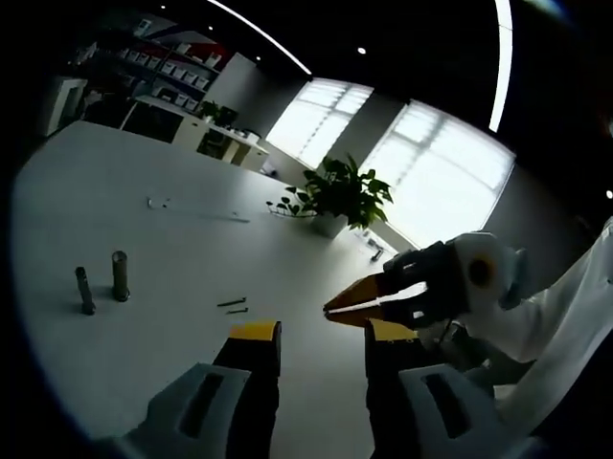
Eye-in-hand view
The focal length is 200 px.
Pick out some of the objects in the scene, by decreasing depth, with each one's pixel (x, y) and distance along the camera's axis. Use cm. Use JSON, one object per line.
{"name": "window blind", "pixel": [321, 112], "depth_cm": 323.8}
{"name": "white cabinet", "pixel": [254, 160], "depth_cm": 292.2}
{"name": "green potted plant", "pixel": [209, 110], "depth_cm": 228.3}
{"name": "window blind", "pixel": [445, 176], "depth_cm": 210.7}
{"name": "white cabinet", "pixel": [192, 130], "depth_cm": 199.8}
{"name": "green potted plant", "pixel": [340, 197], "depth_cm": 80.8}

